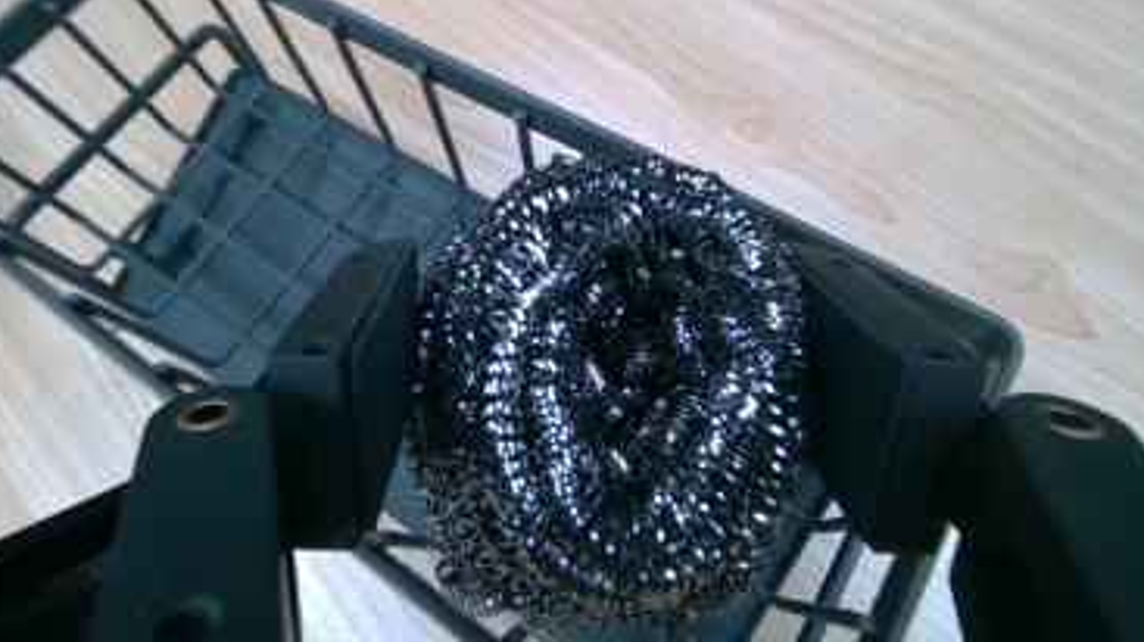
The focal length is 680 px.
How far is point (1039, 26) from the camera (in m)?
0.260
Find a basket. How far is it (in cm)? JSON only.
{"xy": [294, 138], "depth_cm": 22.3}
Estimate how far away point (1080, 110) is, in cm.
24.4
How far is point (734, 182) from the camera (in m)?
0.245
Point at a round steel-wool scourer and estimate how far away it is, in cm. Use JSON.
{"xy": [606, 431], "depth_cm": 8.1}
